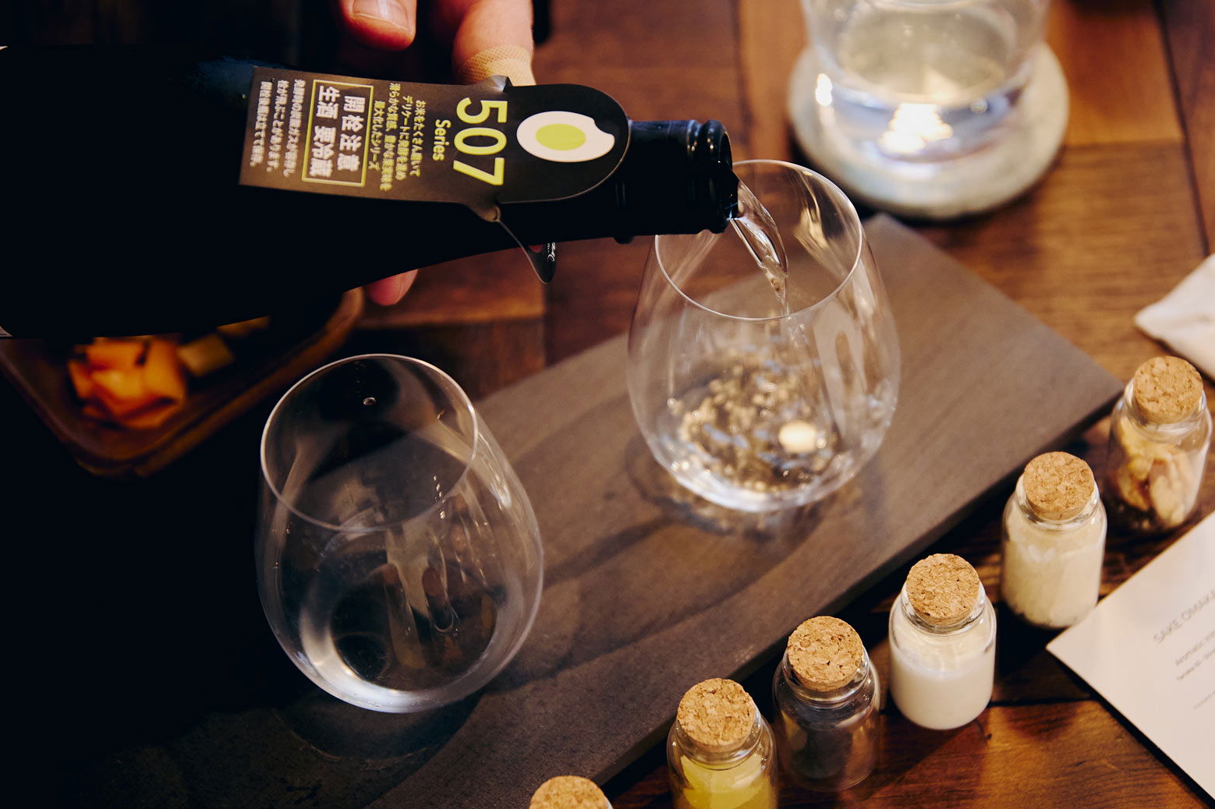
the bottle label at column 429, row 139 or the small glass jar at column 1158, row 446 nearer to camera The bottle label.
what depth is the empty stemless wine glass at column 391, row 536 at 47.7 centimeters.
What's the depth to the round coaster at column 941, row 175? 66.5 centimeters.
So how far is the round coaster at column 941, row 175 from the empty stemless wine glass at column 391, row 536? 29.4 centimeters.
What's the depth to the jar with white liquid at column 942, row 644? 50.1 centimeters.
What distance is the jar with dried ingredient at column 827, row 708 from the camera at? 48.8 centimeters.
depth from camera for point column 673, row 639 53.0 centimeters.
